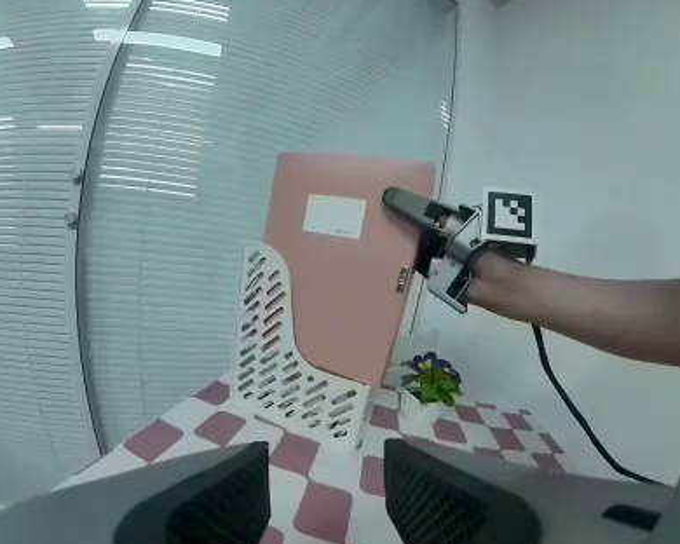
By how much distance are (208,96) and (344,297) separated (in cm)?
64.5

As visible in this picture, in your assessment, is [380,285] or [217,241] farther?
[217,241]

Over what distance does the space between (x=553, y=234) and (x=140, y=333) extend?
1325mm

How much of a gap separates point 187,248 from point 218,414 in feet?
1.412

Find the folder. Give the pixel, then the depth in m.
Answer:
(349, 281), 0.372 m

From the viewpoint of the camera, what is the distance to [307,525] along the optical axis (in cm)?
21.8

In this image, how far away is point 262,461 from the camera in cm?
7.8

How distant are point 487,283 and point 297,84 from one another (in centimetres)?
74.6

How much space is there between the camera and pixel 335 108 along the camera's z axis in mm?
759

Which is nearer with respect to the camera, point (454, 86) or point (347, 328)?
point (347, 328)

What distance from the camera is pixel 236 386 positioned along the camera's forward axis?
1.449ft

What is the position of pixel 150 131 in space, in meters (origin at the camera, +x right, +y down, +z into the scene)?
(-0.458, -0.365, 0.543)

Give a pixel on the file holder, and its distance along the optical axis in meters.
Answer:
(278,360), 0.407 meters

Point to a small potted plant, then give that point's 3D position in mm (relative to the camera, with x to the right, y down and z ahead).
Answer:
(433, 380), at (173, 195, 438)

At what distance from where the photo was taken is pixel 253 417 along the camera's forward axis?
1.359 ft

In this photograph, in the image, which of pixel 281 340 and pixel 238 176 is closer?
pixel 281 340

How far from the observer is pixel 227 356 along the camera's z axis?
0.711 meters

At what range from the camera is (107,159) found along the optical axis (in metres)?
0.500

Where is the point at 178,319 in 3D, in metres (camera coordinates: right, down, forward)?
(-0.438, 0.119, 0.636)

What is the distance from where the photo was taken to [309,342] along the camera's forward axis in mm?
391
